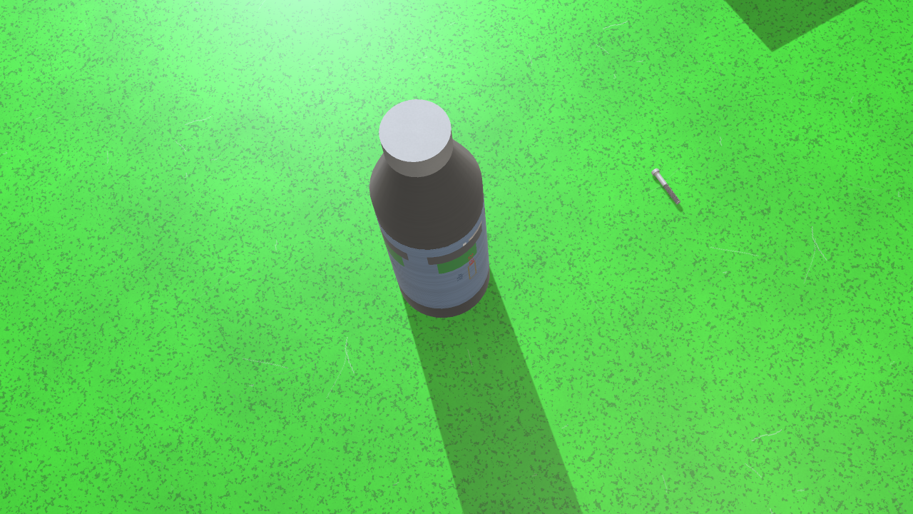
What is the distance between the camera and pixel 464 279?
47.7 centimetres

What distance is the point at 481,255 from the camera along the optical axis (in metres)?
0.475

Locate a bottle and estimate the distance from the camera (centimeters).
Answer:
[431,210], 40.8 centimeters

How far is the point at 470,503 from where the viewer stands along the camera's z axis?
1.562 feet

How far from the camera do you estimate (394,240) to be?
436mm

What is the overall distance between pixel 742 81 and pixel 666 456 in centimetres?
23.5

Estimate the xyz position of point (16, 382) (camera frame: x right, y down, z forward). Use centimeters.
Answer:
(-24.5, 7.0, 51.8)

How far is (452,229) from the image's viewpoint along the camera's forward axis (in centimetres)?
41.9

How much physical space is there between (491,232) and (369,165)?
0.086m

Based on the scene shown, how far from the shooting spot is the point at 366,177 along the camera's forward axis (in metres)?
0.556

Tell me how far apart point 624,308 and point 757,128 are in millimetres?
140

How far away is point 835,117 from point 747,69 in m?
0.059

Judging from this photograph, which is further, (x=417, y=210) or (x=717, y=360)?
(x=717, y=360)

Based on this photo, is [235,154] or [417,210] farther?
[235,154]

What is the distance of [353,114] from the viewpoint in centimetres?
57.4

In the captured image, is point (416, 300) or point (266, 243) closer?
point (416, 300)

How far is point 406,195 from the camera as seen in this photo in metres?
0.403

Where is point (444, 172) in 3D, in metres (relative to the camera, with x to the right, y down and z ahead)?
(-0.005, -0.036, 0.399)
